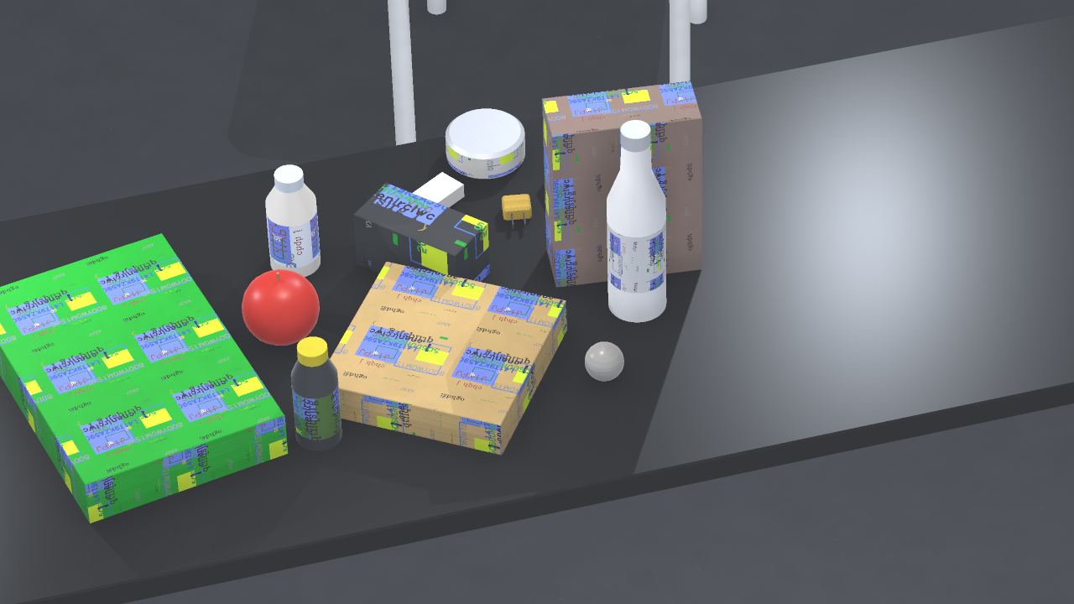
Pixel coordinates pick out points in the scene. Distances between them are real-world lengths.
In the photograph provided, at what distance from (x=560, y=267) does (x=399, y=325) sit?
0.193 meters

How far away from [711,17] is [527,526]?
3.549 ft

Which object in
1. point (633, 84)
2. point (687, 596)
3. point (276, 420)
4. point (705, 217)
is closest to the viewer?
point (276, 420)

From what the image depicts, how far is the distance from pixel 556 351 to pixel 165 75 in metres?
1.908

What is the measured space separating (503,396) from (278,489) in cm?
24.1

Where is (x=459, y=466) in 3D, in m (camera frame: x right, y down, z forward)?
(-0.077, 0.163, 4.255)

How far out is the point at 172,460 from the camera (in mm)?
4205

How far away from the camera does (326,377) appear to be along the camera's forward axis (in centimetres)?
422.2

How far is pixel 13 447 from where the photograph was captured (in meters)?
4.290

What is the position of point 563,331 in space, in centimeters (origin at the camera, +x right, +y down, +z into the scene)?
(2.7, 3.0, 438.9)

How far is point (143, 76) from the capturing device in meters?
6.163

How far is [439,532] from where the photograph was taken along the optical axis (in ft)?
13.832

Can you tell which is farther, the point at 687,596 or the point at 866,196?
the point at 687,596

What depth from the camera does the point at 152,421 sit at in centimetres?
423.6

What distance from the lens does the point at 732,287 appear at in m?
4.446

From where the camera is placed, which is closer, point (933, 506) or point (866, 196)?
point (866, 196)

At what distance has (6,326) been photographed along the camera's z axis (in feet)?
14.261
